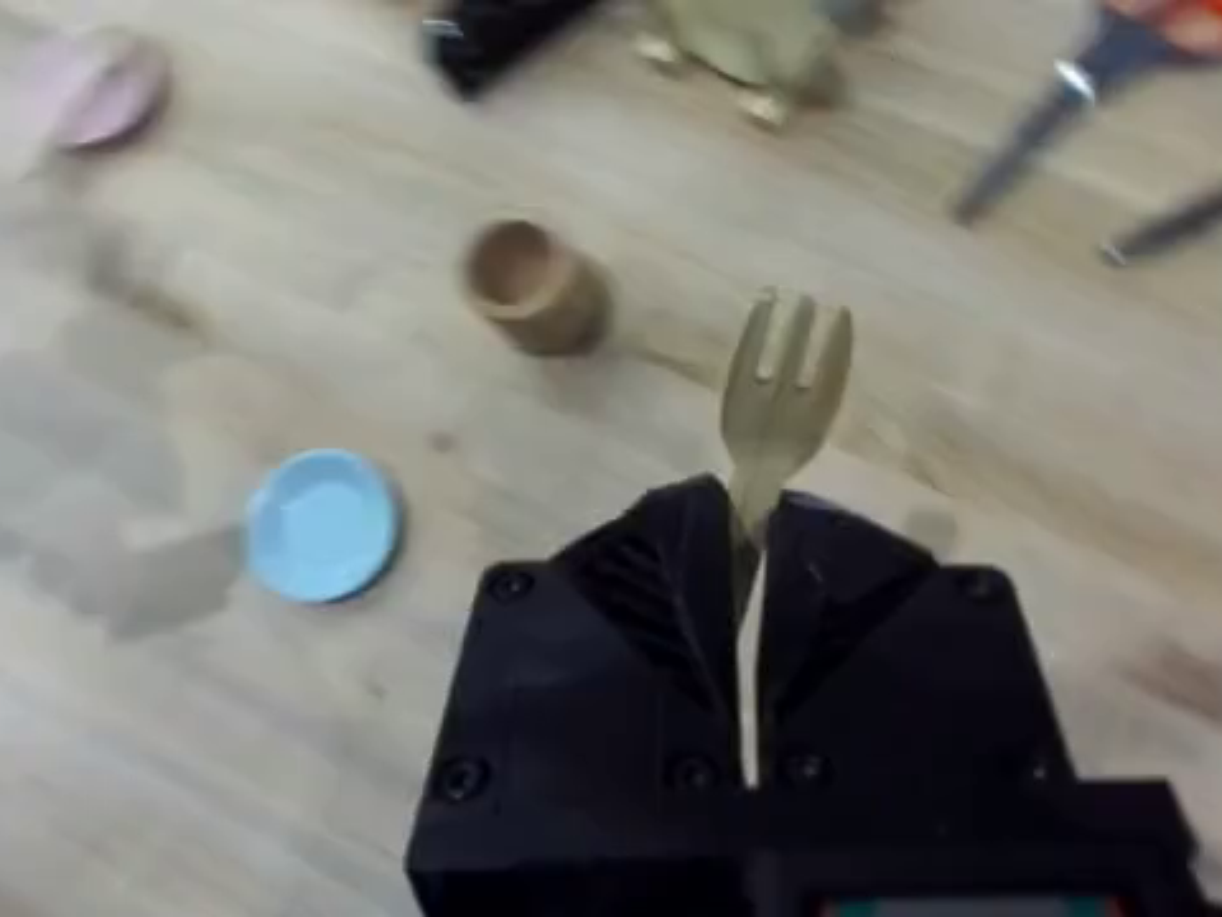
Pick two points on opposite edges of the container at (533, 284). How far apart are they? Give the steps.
Physical span ≈ 8.1 cm
Opposite edges: (471, 241), (600, 337)
Apparent span = sqrt((600 - 471)^2 + (337 - 241)^2) = 161 px
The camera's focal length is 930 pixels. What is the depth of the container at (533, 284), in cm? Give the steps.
Depth = focal length * physical span / apparent span = 930 * 8.1 / 161 = 46.8 cm
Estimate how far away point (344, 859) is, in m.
0.453
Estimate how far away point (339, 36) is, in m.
0.552
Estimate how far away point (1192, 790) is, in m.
0.428
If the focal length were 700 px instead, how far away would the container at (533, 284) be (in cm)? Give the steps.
Depth = focal length * physical span / apparent span = 700 * 8.1 / 161 = 35.2 cm
